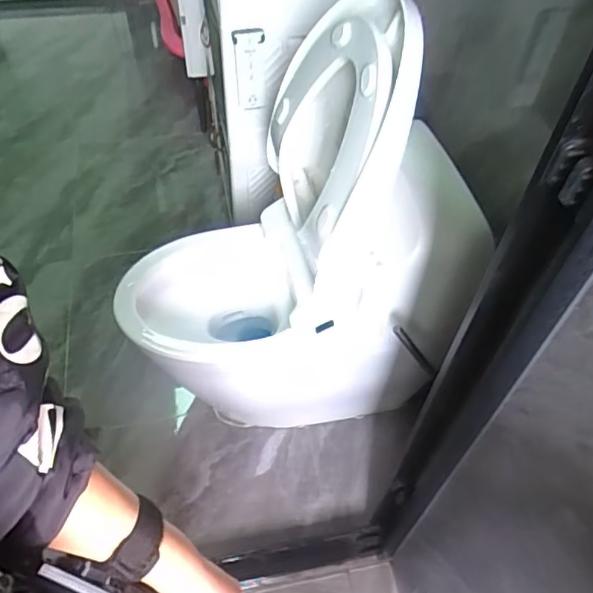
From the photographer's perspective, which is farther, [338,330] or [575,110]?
[338,330]

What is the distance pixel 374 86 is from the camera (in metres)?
0.745

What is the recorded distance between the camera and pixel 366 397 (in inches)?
48.26

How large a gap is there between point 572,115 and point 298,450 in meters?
1.072

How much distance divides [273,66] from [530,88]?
582 millimetres

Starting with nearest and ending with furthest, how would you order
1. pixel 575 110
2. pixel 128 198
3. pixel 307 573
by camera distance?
pixel 575 110
pixel 307 573
pixel 128 198

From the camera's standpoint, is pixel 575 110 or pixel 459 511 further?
pixel 459 511

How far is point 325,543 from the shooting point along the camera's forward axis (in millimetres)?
1134

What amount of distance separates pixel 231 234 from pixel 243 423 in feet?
1.509

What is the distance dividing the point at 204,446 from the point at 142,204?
888mm

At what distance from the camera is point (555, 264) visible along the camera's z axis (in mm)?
428

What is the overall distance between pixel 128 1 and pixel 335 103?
2079 mm

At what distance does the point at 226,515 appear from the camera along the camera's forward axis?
4.045ft

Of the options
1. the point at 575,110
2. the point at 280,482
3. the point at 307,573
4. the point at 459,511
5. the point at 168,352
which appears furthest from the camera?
the point at 280,482

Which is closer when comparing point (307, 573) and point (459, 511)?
point (459, 511)

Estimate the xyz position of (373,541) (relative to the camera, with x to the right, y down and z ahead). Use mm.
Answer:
(159, 506, 1122)

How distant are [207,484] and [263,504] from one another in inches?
5.38

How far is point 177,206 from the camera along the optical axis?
6.215 feet

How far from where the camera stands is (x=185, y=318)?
1.209 m

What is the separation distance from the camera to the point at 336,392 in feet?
3.854

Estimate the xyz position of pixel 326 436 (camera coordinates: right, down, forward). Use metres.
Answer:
(0.073, 0.343, 1.329)

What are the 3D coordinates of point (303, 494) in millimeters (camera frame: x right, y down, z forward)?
(16, 459, 1261)

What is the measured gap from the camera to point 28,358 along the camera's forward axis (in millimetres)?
280
